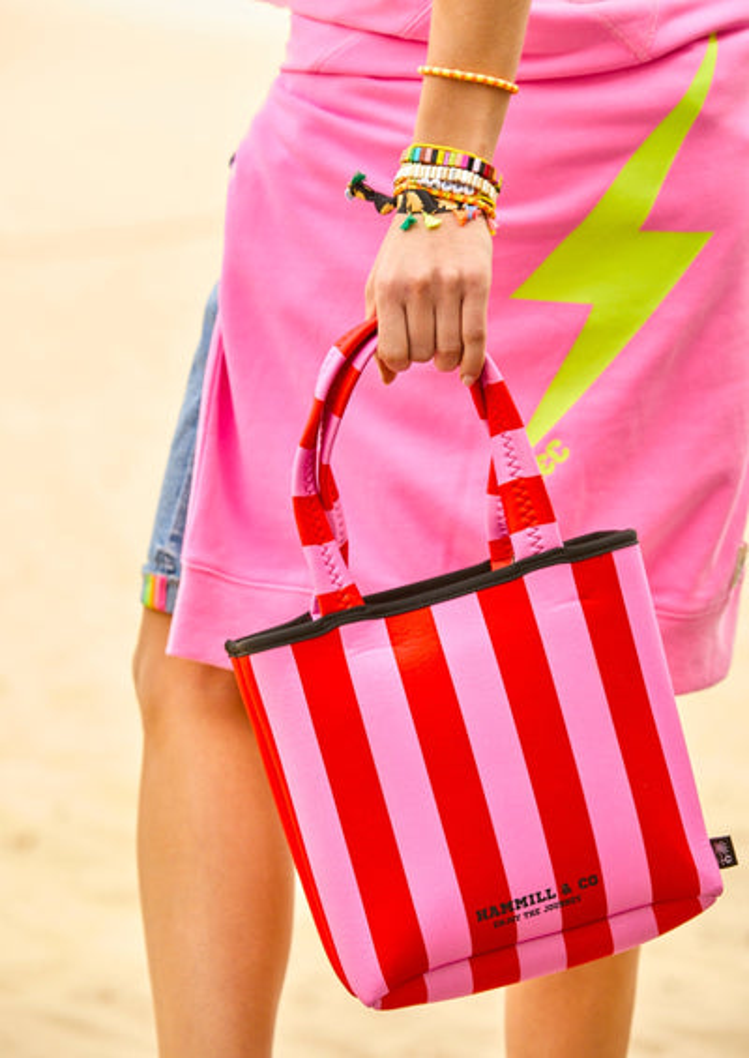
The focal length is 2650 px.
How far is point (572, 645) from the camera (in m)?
1.61
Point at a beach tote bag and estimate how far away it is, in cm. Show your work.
Location: (474, 740)
Edge pixels: (367, 324), (530, 976)
Span in pixels = sqrt((530 - 367)**2 + (976 - 324)**2) = 672 px
Physical span ~ 41.0 cm
Depth = focal length * physical span / span in pixels = 2650 * 41.0 / 672 = 161.7 cm
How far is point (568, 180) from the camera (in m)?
1.74
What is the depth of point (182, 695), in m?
1.87
